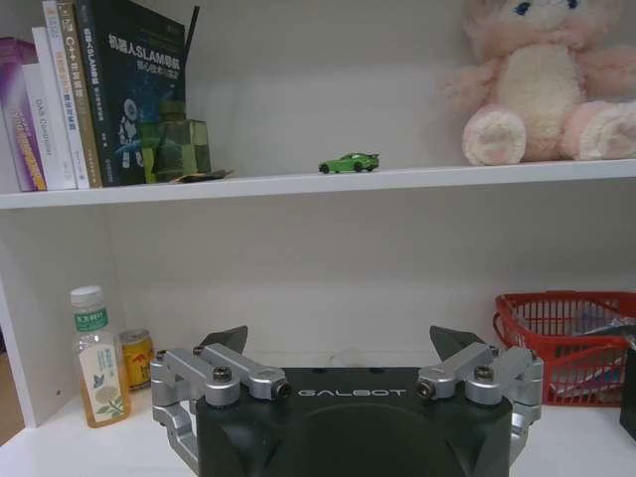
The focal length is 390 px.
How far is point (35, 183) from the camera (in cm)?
56.2
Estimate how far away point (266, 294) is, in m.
0.749
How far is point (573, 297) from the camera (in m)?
0.672
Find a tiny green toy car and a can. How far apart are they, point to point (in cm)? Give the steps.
Tiny green toy car: at (349, 164), depth: about 50.3 cm
Can: at (135, 358), depth: about 64.5 cm
Offset in the image plane: about 45.1 cm
Depth offset = 64.5 - 50.3 = 14.2 cm
Total distance = sqrt(offset in the image plane^2 + depth offset^2) = sqrt(45.1^2 + 14.2^2) = 47.3 cm
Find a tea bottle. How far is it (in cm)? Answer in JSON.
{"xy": [97, 358], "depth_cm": 55.4}
